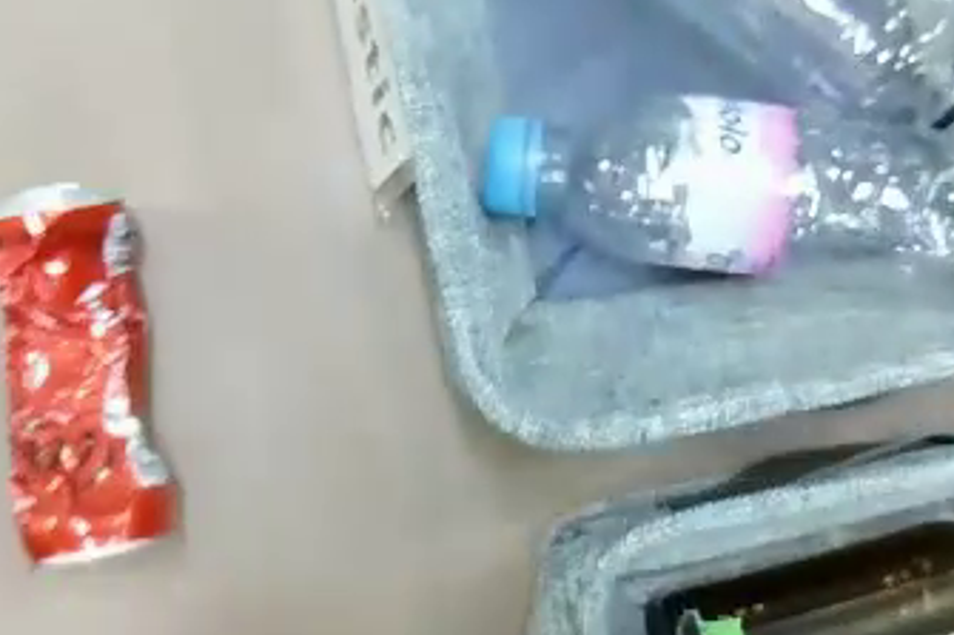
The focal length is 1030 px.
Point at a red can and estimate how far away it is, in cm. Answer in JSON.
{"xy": [58, 246], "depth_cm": 32.6}
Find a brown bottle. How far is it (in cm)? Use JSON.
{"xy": [861, 622], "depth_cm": 29.9}
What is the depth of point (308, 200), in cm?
36.3
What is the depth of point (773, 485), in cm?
33.5
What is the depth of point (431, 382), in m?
0.359
